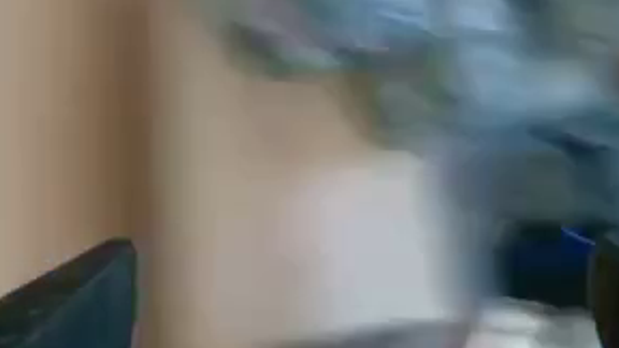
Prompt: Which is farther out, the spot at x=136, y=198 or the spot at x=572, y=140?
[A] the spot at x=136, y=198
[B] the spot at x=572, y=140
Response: B

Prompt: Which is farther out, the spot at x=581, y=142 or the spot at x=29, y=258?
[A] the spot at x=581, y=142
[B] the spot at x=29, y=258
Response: A

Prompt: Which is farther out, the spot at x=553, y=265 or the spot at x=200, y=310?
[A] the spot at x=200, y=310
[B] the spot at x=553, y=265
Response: B

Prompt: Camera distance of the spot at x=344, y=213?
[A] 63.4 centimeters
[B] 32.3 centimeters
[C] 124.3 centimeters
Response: B

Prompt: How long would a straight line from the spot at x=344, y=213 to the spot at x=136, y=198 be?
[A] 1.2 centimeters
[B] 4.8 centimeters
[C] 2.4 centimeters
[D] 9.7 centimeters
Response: D

